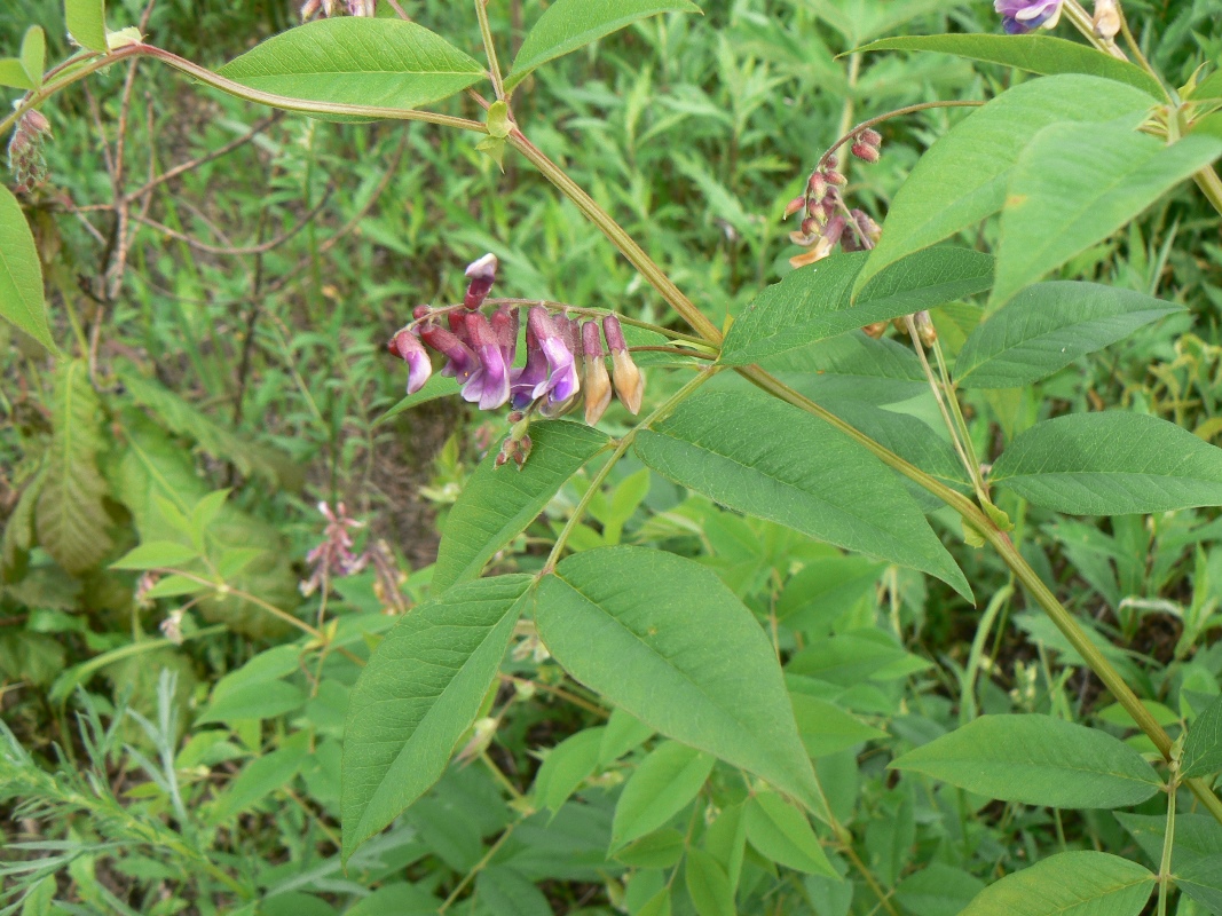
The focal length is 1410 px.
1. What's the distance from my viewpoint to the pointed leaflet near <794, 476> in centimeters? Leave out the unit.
18.0
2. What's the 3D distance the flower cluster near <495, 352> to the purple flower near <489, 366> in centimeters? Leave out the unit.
0.2
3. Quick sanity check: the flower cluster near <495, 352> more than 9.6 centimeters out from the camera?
Yes.
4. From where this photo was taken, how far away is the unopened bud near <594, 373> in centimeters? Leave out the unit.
19.6
